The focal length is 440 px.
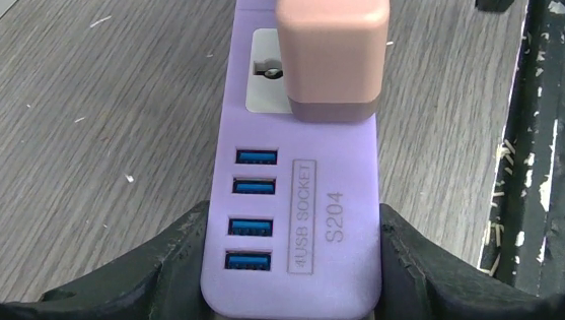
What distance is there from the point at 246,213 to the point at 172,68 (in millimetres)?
86

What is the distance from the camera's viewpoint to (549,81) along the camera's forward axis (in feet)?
0.594

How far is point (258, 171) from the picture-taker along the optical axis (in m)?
0.128

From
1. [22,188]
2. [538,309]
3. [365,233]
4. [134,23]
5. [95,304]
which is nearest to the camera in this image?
[538,309]

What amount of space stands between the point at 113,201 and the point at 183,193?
2.5 centimetres

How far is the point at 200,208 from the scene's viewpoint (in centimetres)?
13.8

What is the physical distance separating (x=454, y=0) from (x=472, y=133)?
70 mm

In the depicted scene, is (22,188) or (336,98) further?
(22,188)

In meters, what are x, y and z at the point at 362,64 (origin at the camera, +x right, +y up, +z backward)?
(0.019, 0.023, -0.105)

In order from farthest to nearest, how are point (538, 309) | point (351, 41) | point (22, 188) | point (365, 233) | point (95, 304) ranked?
point (22, 188) → point (365, 233) → point (351, 41) → point (95, 304) → point (538, 309)

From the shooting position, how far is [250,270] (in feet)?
0.384

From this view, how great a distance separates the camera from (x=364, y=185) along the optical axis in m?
0.125

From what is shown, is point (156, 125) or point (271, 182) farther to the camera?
point (156, 125)

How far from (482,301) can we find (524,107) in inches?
5.46

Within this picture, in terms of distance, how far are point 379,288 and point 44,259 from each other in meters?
0.111

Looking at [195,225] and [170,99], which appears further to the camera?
[170,99]

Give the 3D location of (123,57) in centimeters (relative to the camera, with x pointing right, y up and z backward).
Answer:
(-6.6, 4.2, -18.4)

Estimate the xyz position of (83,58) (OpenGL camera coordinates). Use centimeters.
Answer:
(-8.2, 4.2, -18.3)

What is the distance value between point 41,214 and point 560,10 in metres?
0.234

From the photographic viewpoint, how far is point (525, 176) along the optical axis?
0.536 feet

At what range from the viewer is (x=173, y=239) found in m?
0.109

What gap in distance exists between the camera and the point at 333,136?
0.132m

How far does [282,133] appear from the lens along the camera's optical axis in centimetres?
13.3
